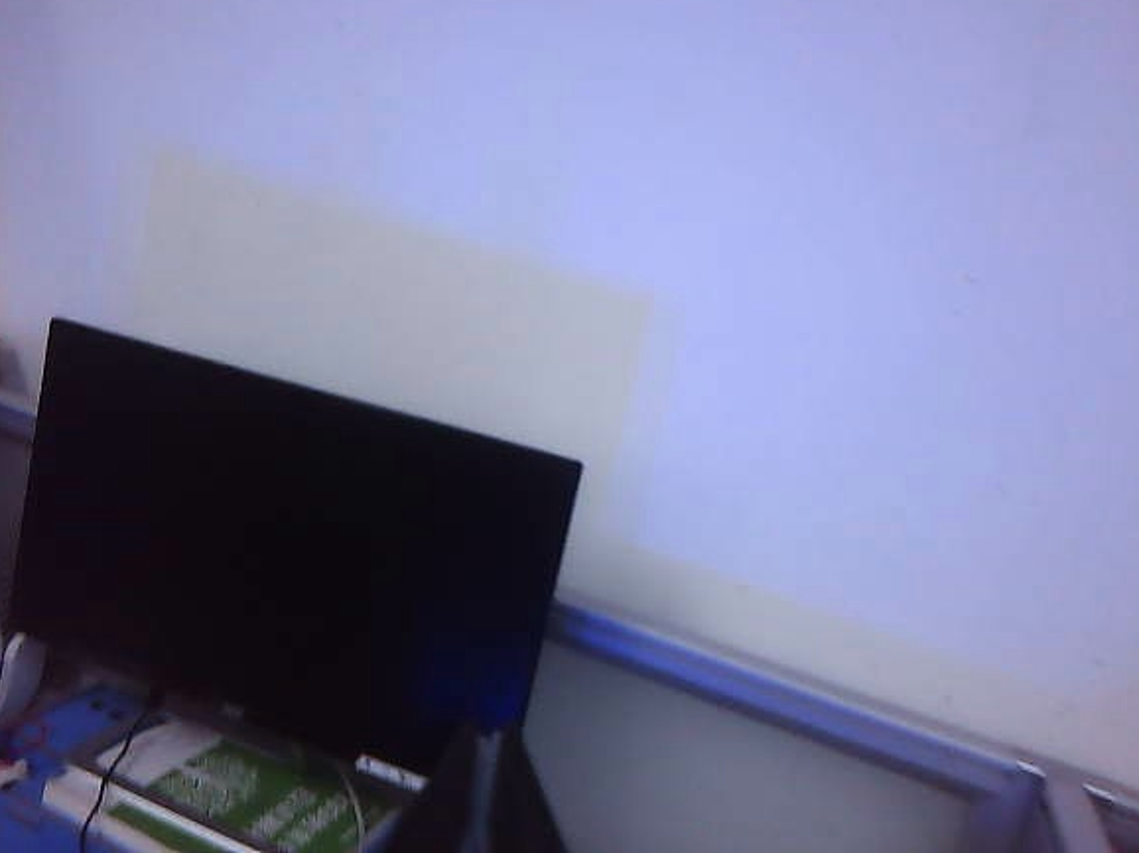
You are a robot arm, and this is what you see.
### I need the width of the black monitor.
Approximately 31 centimetres

